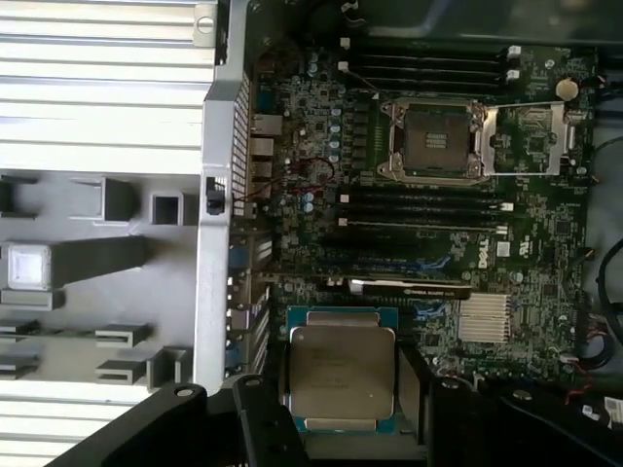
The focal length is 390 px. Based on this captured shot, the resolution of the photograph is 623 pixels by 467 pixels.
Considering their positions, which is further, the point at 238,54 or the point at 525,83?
the point at 525,83

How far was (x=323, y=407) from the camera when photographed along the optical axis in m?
0.16

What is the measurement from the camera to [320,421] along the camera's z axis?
15.8 centimetres

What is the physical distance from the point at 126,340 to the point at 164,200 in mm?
136

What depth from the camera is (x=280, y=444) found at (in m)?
0.08

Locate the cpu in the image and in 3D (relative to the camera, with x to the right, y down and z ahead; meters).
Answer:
(341, 377), at (0.012, 0.057, 0.156)

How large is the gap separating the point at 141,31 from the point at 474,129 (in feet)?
1.08

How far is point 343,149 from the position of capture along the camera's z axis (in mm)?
349

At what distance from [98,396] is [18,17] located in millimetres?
383

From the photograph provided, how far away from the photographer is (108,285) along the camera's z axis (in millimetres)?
375

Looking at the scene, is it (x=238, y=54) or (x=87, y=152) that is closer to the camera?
(x=238, y=54)

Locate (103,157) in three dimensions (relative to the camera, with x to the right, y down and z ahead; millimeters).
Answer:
(-206, -80, 376)

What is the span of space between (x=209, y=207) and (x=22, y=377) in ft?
1.10

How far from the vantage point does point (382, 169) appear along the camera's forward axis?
1.153 ft

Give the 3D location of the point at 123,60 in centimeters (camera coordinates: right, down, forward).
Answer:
(-18.5, -17.3, 37.1)

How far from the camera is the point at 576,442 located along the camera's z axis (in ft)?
0.29

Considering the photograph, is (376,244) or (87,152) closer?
(376,244)

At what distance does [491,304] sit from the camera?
0.35m
